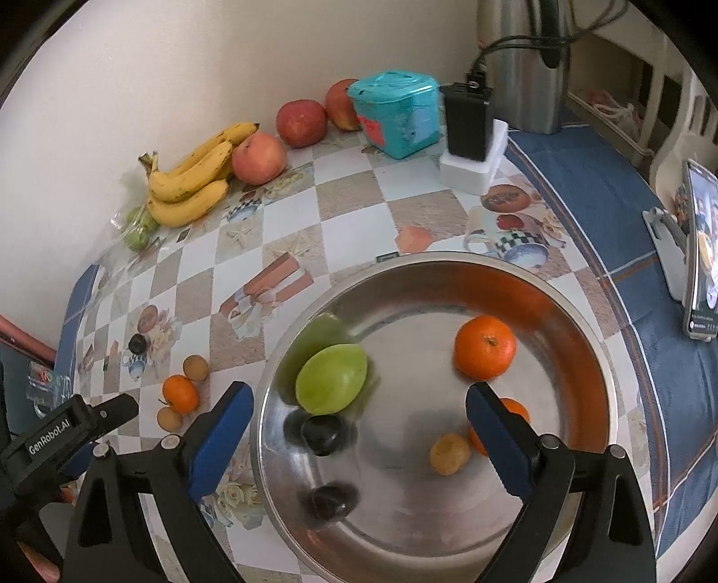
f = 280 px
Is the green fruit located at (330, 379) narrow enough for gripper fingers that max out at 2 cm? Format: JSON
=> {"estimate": false}
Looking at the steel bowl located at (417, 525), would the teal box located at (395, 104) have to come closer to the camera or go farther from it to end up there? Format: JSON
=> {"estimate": "closer"}
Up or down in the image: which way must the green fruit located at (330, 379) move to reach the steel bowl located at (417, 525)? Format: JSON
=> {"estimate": "down"}
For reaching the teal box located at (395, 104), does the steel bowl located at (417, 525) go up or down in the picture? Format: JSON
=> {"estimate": "up"}
